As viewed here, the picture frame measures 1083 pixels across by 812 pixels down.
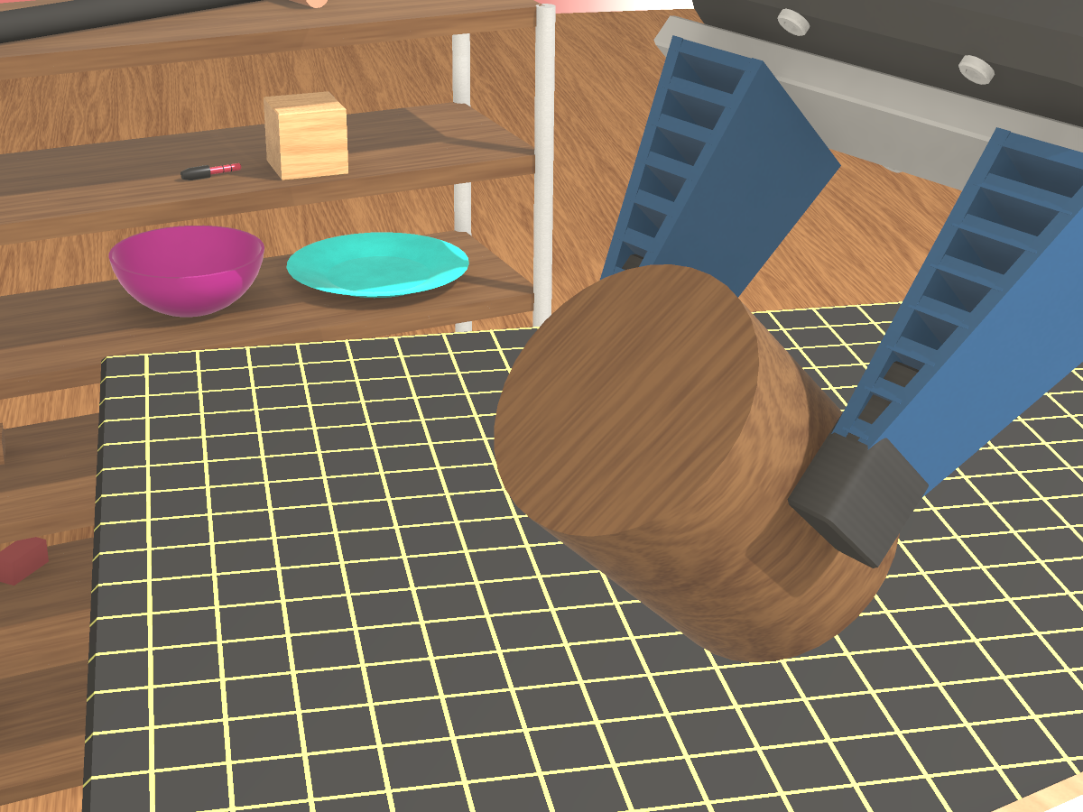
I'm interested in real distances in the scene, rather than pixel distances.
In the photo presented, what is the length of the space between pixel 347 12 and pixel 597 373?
54.71 inches

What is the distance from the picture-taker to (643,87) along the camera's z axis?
13.281ft

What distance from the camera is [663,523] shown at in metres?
0.24

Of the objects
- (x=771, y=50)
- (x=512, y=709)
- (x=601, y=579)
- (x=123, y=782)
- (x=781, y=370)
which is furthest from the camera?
(x=601, y=579)

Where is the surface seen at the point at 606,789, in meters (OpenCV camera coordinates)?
(0.014, 0.083, 0.390)

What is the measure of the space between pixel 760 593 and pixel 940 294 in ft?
0.16

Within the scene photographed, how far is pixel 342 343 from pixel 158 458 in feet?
0.32

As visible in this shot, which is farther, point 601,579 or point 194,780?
point 601,579

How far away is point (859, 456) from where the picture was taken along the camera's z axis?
24.5 centimetres

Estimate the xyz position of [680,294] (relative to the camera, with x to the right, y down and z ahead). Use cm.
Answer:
(1.9, -1.6, 25.4)

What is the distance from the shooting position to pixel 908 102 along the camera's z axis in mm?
267

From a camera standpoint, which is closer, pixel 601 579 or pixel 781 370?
pixel 781 370

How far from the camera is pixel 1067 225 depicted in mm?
238

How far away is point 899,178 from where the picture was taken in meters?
3.47

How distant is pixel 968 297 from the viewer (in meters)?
0.25

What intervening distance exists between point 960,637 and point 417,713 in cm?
13.6

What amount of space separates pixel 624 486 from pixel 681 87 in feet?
0.25

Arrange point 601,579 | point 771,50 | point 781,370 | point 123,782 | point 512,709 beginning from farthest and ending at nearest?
1. point 601,579
2. point 512,709
3. point 123,782
4. point 771,50
5. point 781,370

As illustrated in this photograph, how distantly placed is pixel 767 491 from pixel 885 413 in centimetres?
1.9

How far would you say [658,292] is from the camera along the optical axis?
0.26m

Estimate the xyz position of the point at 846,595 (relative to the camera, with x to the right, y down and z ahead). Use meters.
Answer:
(0.045, 0.028, 0.268)

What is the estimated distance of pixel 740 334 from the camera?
24.5cm
